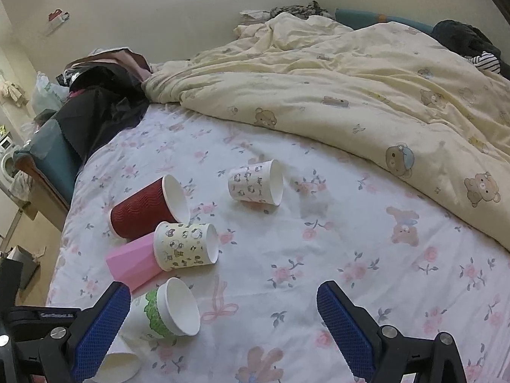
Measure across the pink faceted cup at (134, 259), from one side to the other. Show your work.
True span ~ 6.1 cm
Opposite edges: (127, 243), (145, 283)
Apparent span = sqrt((145 - 127)**2 + (283 - 243)**2) = 44 px
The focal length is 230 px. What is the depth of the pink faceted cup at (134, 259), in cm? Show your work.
Depth = focal length * true span / apparent span = 230 * 6.1 / 44 = 31.9 cm
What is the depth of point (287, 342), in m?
0.222
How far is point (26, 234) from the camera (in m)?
1.565
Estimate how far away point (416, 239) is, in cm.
22.5
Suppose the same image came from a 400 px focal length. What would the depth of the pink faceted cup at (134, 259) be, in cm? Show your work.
Depth = focal length * true span / apparent span = 400 * 6.1 / 44 = 55.5 cm
